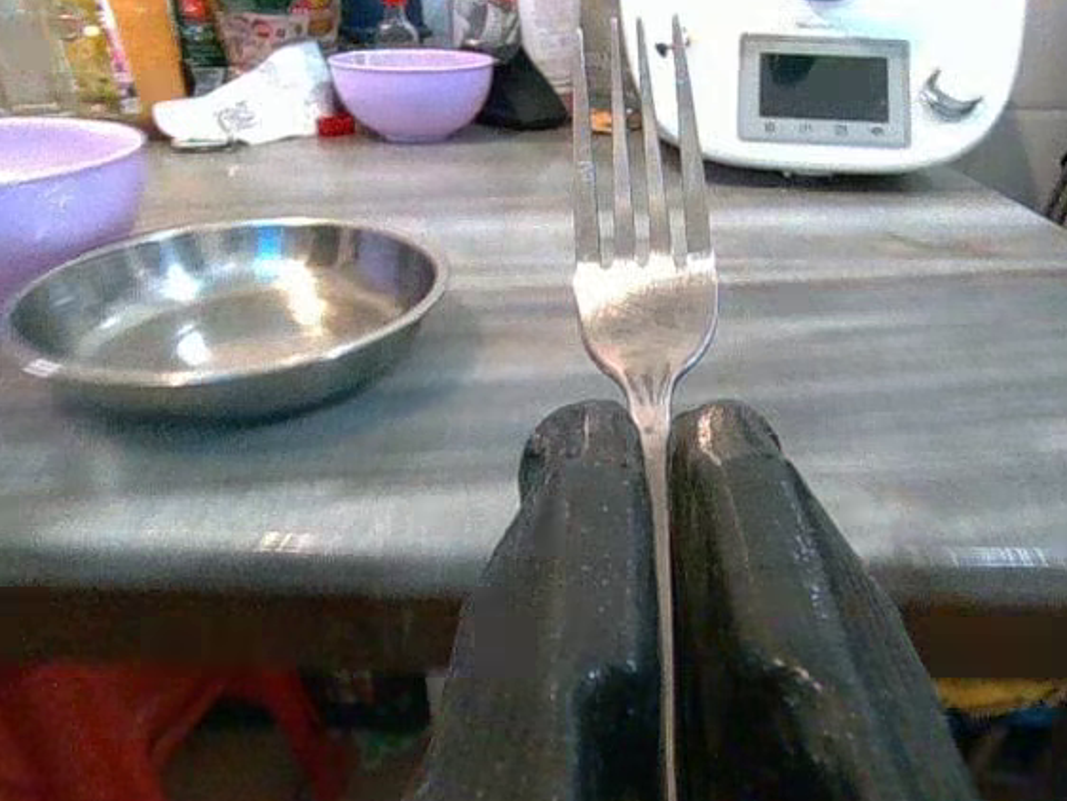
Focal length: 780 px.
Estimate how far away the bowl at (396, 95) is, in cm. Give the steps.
Actual size ≈ 12.4 cm
Edges: (338, 95), (486, 95)
Apparent size = 486 - 338 = 148 px
Depth = focal length · actual size / apparent size = 780 · 12.4 / 148 = 65.4 cm
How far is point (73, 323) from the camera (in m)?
0.29
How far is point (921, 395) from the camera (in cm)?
29.4
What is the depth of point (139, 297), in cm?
31.9
